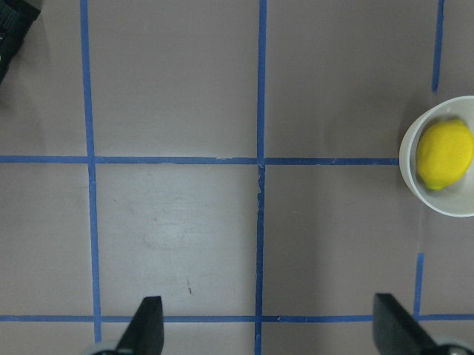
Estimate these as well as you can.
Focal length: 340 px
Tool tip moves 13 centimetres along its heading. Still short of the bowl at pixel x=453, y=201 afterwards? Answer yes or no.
Yes.

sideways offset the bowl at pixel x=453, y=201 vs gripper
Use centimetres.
Right: 27.9 centimetres.

